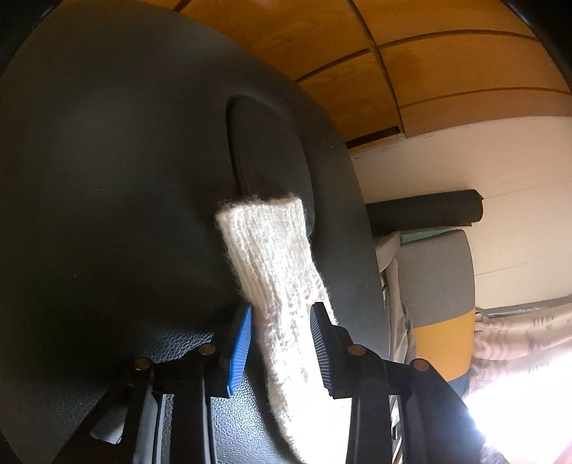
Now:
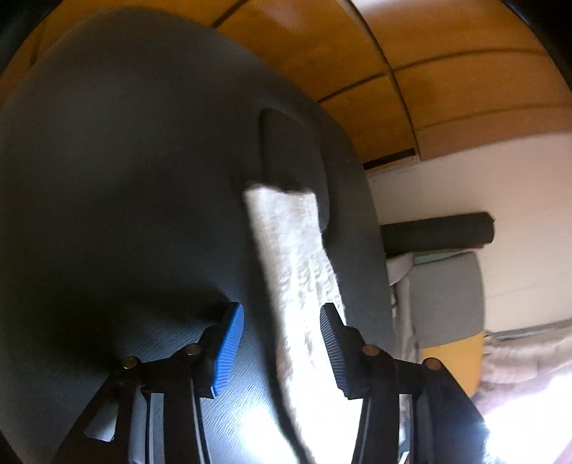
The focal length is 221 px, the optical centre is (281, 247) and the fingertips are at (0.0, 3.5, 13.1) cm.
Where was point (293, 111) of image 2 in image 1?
[268, 96]
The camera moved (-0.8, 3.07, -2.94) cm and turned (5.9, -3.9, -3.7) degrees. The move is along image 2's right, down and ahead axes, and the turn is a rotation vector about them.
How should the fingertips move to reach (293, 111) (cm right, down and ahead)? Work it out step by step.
In image 1: (268, 96)
Lens distortion: too large to triangulate
Depth by eye ≈ 25.9 cm
Right of the camera ≈ 1.7 cm
Down from the camera ≈ -18.7 cm
Offset = (right, down, depth) - fingertips = (1.7, -18.7, 25.9) - (0.0, 3.5, 13.1) = (1.7, -22.2, 12.8) cm
Between the fingers? no
